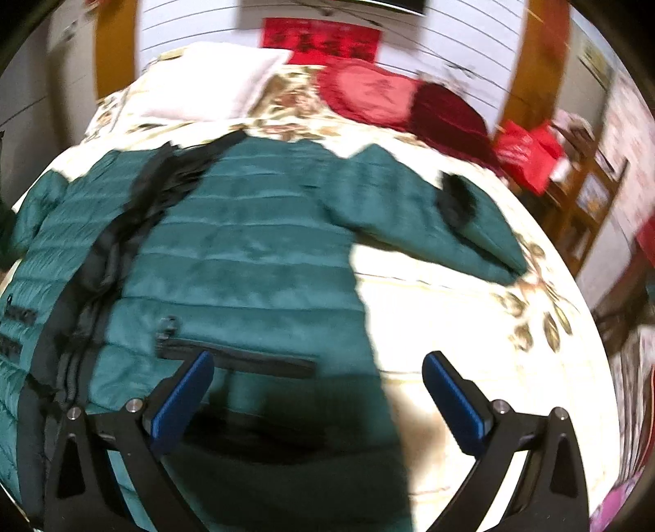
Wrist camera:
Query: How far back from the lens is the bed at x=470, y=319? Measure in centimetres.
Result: 21.1 cm.
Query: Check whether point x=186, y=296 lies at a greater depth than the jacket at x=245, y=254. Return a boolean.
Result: False
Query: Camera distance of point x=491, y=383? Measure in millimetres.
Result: 167 mm.
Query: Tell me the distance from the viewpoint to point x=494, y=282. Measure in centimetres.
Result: 25.3 cm.
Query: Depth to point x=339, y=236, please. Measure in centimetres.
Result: 23.1 cm.
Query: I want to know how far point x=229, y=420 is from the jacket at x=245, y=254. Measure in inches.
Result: 5.1 in.
